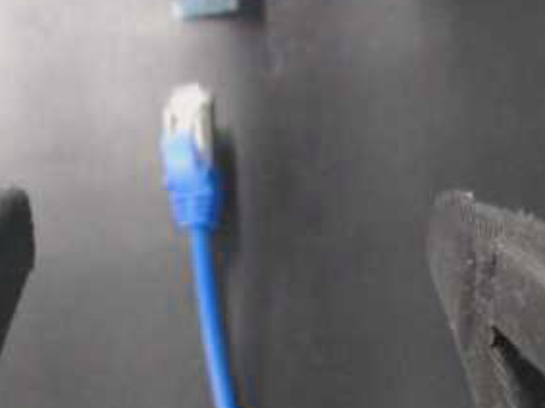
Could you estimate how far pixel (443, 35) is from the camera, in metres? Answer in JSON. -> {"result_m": 0.337}
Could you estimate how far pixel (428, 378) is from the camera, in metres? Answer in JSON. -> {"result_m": 0.312}
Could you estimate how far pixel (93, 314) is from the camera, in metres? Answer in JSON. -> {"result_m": 0.323}
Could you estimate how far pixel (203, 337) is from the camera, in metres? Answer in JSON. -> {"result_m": 0.319}
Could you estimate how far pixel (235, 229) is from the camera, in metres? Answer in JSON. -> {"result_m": 0.327}
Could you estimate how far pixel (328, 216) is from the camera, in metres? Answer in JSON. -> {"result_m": 0.325}
